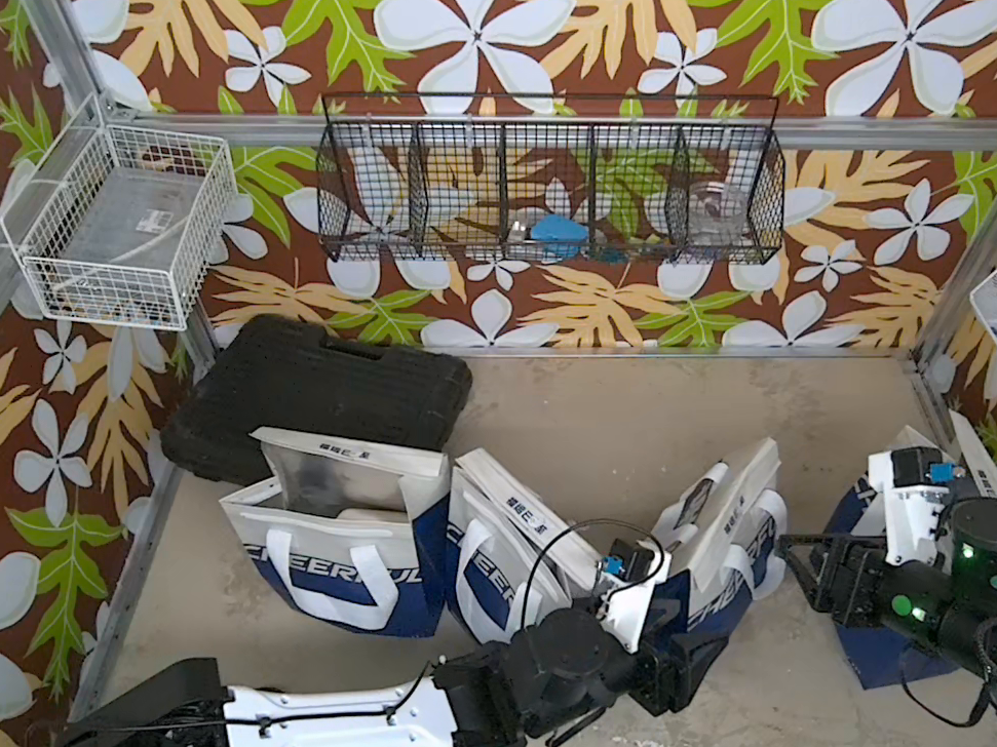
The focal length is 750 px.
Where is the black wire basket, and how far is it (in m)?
(461, 179), 0.996 m
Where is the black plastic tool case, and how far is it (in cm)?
(275, 376), 112.2 cm
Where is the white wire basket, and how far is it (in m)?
(119, 224), 0.864 m
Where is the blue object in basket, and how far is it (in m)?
(558, 234), 0.961 m
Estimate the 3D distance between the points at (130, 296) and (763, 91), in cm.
77.2
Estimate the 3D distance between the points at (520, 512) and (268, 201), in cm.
62.7
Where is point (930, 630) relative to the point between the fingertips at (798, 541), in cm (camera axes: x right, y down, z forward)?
5.1, 4.6, -12.9
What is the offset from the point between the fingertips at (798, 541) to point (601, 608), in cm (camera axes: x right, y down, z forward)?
-18.1, 5.5, -2.5
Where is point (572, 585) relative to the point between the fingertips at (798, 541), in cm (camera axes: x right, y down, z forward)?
-20.5, 3.8, -0.8
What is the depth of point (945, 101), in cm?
93.8
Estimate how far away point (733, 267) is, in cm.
115.5
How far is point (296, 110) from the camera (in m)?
0.949
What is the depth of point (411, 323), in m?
1.230
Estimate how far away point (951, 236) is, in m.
1.106
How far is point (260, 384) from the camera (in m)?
1.115
